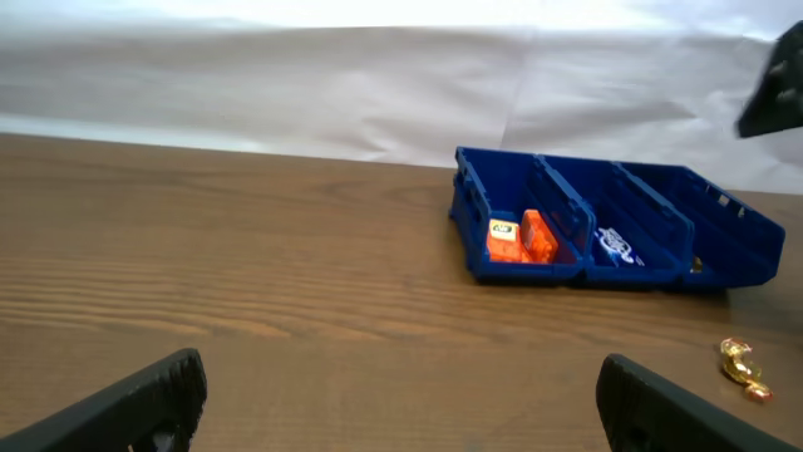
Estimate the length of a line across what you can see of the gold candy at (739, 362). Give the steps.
Physical size ≈ 5.0 cm
Edge pixels: (728, 338), (755, 399)
Size in pixels = √((755 − 728)² + (399 − 338)²) = 67 px
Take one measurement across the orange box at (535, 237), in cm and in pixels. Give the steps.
Physical size ≈ 5.5 cm
Edge pixels: (523, 216), (551, 263)
Size in pixels = √((551 − 523)² + (263 − 216)²) = 55 px
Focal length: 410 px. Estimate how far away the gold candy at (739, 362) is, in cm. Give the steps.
Distance from the camera = focal length × physical size / size in pixels = 410 × 5.0 / 67 = 30.6 cm
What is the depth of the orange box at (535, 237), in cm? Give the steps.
Distance from the camera = focal length × physical size / size in pixels = 410 × 5.5 / 55 = 41.0 cm
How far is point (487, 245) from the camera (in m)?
0.396
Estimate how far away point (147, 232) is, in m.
0.404
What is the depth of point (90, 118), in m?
0.554
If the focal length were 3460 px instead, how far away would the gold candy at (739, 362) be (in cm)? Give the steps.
Distance from the camera = focal length × physical size / size in pixels = 3460 × 5.0 / 67 = 258.2 cm
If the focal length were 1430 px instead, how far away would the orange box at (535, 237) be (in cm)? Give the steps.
Distance from the camera = focal length × physical size / size in pixels = 1430 × 5.5 / 55 = 143.0 cm
